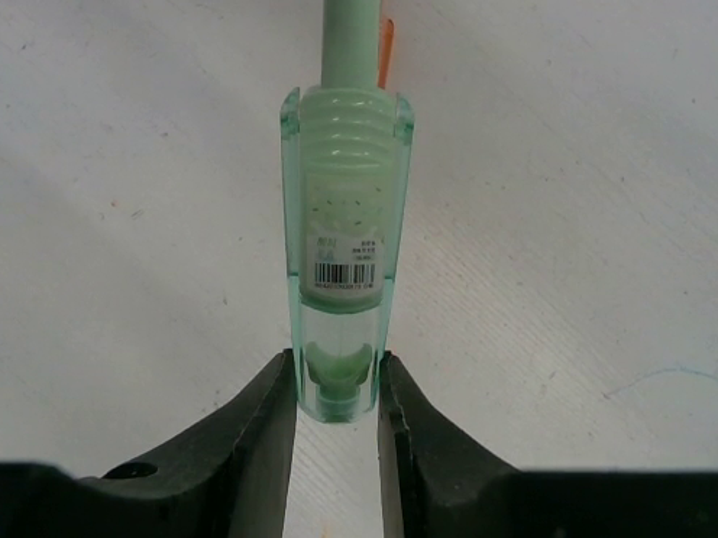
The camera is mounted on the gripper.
The scene depth at the spot at pixel (x=644, y=125) is 11.7 in.
The spot at pixel (x=364, y=485) sits 11.6 in from the camera.
In camera coordinates, the spot at pixel (x=110, y=120) has a depth of 12.2 in.
The spot at pixel (x=164, y=201) has a depth from the camera of 12.0 in.
The direct distance between the spot at pixel (x=178, y=39) and the spot at pixel (x=364, y=485) works out to 10.1 in.
The distance between the camera and the spot at pixel (x=167, y=289) comes out to 11.9 in.
